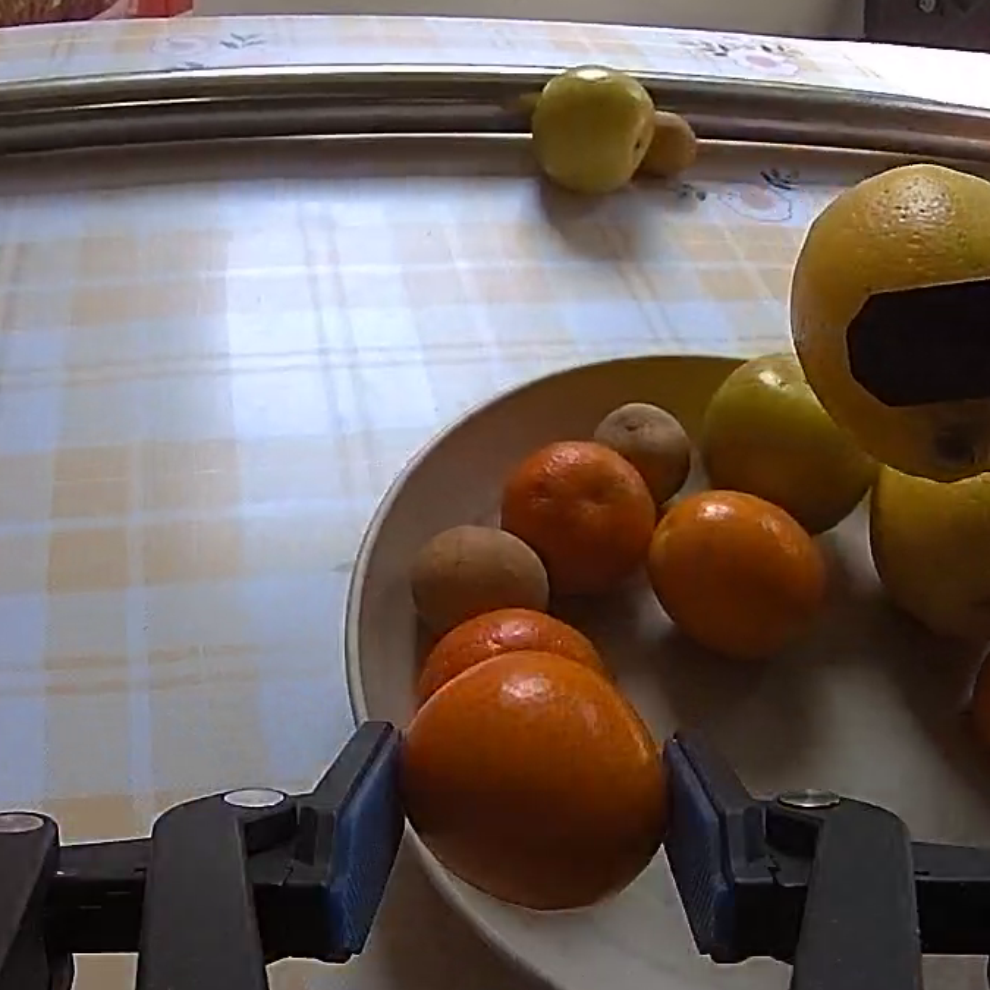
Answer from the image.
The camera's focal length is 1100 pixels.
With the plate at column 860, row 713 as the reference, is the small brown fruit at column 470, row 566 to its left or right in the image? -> left
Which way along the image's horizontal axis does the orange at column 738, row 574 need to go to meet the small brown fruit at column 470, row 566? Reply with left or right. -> left
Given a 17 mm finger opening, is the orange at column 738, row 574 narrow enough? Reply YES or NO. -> NO
